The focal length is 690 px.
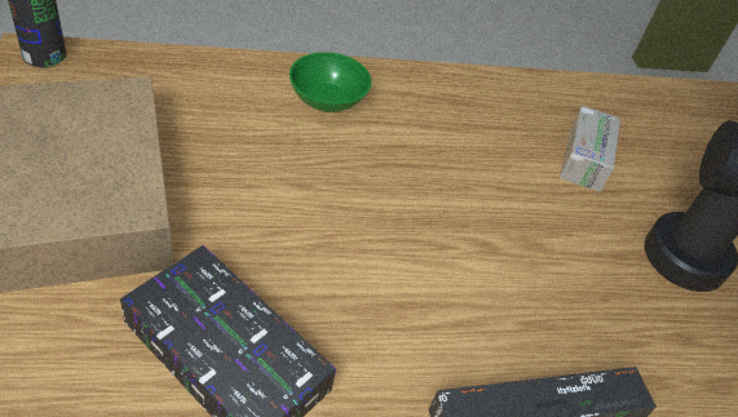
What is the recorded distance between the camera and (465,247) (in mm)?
779

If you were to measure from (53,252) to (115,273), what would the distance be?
0.218 ft

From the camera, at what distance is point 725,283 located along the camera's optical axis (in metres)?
0.80

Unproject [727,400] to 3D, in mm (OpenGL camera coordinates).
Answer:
(355, -190, -697)

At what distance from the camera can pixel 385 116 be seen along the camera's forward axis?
0.91 meters

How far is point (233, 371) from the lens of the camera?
0.59 m

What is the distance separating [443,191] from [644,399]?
0.32 m

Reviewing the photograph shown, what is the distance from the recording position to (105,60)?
90.2 cm

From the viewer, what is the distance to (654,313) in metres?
0.76

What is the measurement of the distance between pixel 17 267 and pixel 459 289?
0.43 m

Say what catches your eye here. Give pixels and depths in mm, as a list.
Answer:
- box (539,408): 616 mm
- can (34,10): 807 mm

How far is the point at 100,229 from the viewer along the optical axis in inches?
25.12

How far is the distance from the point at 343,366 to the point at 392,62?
0.49 m

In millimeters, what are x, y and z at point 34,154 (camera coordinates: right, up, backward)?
(-337, 55, -686)

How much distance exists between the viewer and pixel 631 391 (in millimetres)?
641
